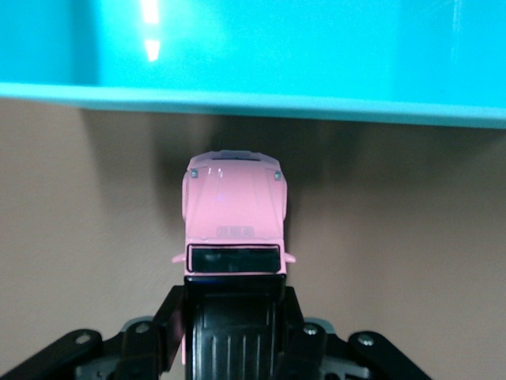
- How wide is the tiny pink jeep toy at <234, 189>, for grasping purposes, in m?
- around 0.051 meters
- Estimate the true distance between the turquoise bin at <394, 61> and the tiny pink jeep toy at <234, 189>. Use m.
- around 0.139 meters
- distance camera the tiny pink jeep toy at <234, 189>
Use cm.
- around 15.1 centimeters
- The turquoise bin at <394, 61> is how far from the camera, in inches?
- around 7.8 inches
